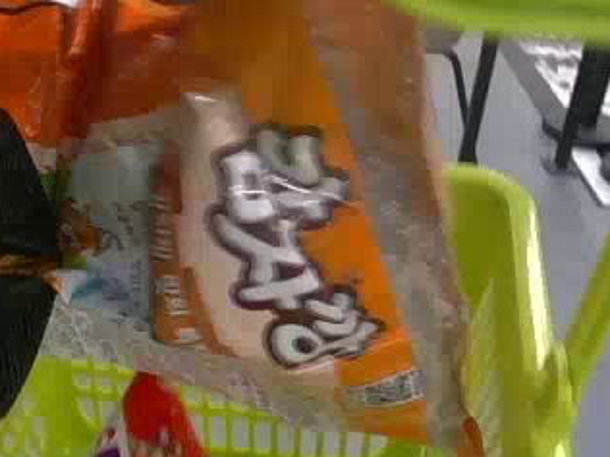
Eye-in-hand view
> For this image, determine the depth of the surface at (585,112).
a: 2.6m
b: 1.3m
a
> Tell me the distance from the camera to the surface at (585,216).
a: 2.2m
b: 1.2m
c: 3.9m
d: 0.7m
a
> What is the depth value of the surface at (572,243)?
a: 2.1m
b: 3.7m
a
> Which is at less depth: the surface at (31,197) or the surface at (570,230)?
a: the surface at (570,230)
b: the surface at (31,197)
b
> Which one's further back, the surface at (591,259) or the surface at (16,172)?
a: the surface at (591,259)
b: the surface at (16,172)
a
